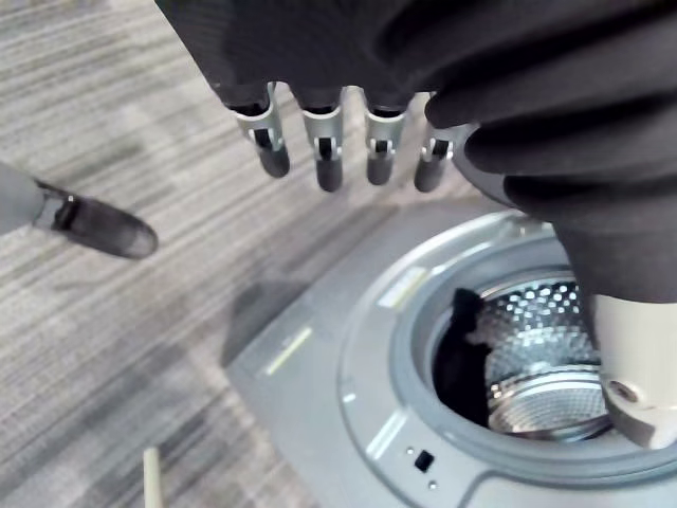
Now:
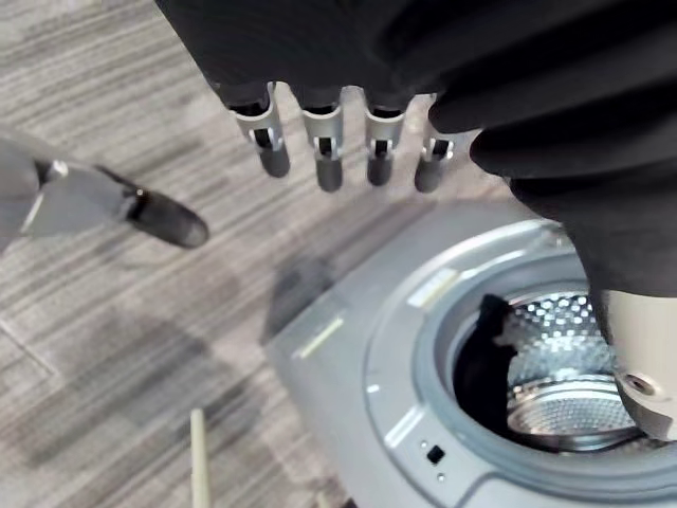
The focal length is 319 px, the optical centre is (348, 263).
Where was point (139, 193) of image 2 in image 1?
[69, 199]
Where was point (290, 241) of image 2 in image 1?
[248, 252]
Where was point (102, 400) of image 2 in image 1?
[32, 447]
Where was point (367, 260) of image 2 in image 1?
[333, 267]
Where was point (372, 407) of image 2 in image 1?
[350, 419]
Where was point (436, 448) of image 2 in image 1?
[424, 453]
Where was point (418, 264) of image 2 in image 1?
[386, 265]
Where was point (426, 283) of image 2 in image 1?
[396, 282]
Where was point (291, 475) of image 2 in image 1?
out of view
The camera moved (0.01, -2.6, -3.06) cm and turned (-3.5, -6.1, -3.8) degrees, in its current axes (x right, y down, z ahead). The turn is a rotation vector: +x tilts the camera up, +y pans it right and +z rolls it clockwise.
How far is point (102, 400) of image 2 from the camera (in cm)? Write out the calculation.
Same point in image 1: (32, 447)
Lens distortion: too large to triangulate
Estimated depth ≈ 53.6 cm
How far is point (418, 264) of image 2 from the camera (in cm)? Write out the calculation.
Same point in image 1: (386, 265)
Lens distortion: small
With the camera's turn undone = (386, 265) rotated by (3.5, 6.1, 3.8) degrees = (422, 249)
Disparity in y = 249 - 264 = -15 px
Pixels from centre = 249 - 263 = -14 px
Depth = (focal length × move down - pixels from centre × move ahead) / disparity = (319 × (-2.6) - (-14) × (-3.06)) / (-15) = (-829.4 - 42.84) / (-15) = -872.24 / (-15) = 58.1 cm
